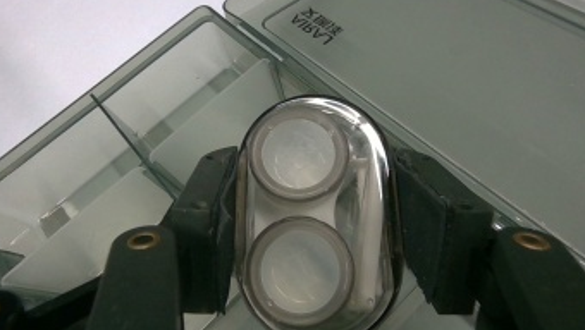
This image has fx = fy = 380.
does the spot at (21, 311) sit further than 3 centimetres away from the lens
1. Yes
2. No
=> 1
